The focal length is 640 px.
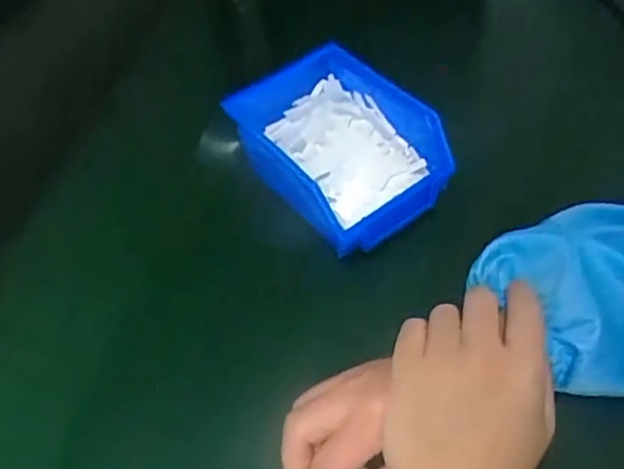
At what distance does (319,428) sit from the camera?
341 mm

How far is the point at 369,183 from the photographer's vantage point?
1.469ft

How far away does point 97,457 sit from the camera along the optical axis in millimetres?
776

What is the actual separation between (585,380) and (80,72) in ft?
1.818

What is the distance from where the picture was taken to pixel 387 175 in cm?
45.3

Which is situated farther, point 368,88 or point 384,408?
point 368,88

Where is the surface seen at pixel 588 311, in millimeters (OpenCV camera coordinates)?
(148, 41, 341)

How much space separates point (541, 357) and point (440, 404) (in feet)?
0.191

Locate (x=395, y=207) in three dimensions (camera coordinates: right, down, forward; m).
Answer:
(0.057, -0.019, 0.436)

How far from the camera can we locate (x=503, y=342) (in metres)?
0.324

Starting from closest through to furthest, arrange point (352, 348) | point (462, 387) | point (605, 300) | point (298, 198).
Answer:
point (462, 387)
point (605, 300)
point (298, 198)
point (352, 348)

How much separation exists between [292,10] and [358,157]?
109mm

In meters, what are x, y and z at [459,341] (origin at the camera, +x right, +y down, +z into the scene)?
(0.074, 0.054, 0.321)

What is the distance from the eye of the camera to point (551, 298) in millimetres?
351

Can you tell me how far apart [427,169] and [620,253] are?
146 mm

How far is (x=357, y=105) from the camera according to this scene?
47.8cm

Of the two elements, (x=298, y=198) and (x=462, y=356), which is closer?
(x=462, y=356)

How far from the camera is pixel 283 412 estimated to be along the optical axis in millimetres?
798

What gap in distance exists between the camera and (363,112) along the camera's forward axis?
0.473 m

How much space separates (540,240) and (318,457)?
0.178m

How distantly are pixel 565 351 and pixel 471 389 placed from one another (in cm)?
7.4

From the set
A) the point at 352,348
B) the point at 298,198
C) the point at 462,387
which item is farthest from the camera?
the point at 352,348

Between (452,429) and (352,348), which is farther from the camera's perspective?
(352,348)
